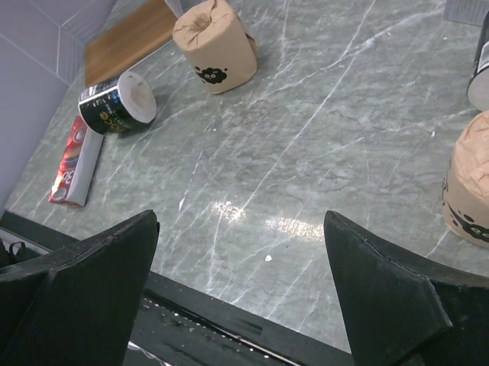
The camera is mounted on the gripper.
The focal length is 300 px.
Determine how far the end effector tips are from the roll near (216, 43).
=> approximately 38.2 cm
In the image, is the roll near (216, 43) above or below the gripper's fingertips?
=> above
